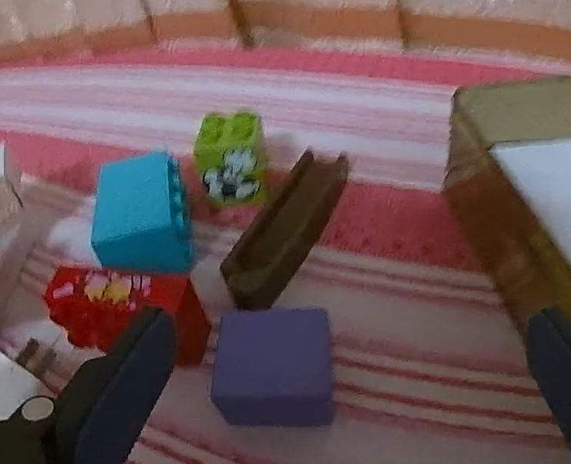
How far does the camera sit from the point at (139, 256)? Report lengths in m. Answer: 0.198
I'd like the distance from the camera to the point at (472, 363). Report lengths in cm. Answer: 15.7
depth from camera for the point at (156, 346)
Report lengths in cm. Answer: 10.1
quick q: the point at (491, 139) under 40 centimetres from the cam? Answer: Yes.
